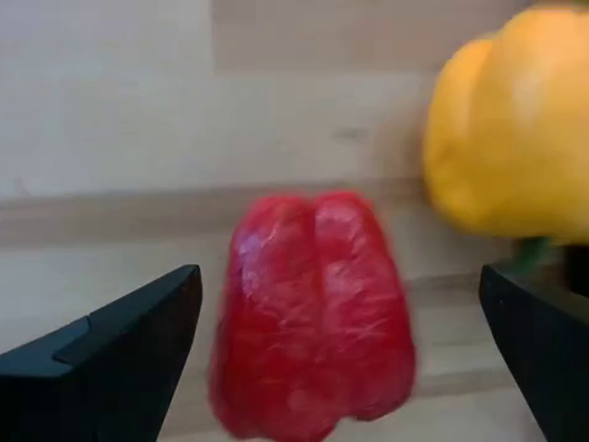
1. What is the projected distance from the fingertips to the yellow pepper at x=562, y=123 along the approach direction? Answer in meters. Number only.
0.019
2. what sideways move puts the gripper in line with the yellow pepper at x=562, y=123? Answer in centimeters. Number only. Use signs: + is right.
+5.9
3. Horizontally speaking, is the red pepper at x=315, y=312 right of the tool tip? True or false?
false
